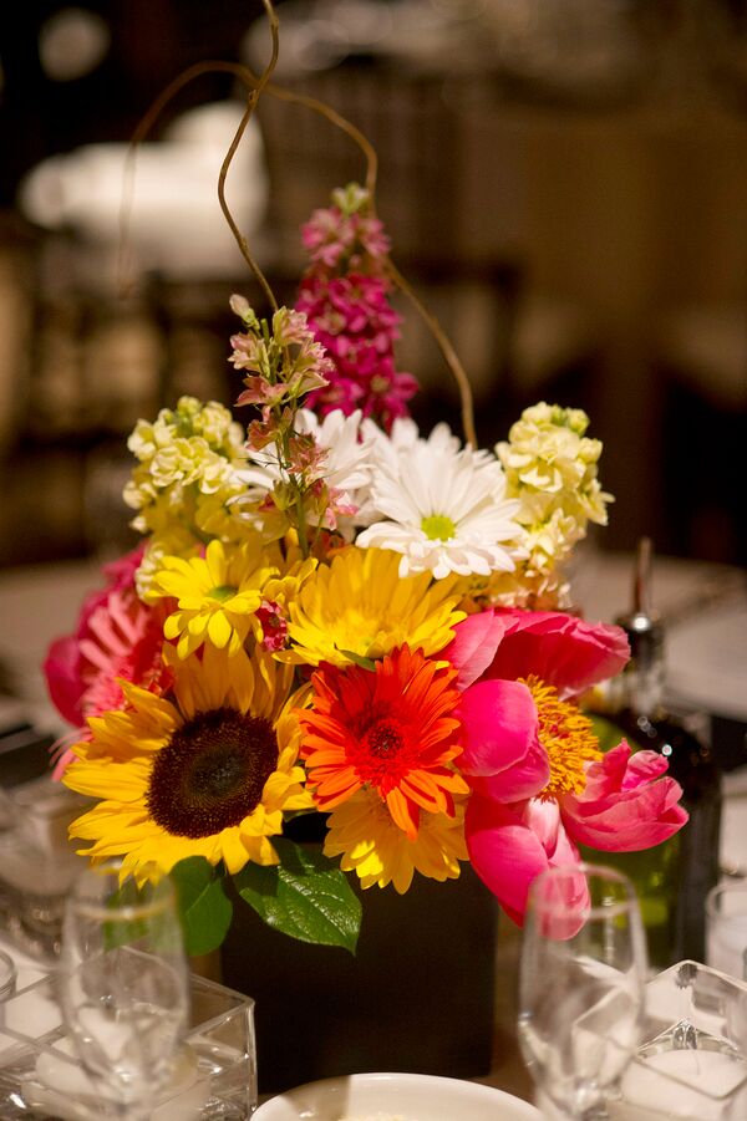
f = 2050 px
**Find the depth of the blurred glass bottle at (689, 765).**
52.1 inches.

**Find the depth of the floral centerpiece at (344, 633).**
44.3 inches.

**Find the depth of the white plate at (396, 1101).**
43.7 inches.

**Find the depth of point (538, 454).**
46.4 inches.

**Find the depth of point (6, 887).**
53.7 inches.

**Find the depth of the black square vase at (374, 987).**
45.9 inches.

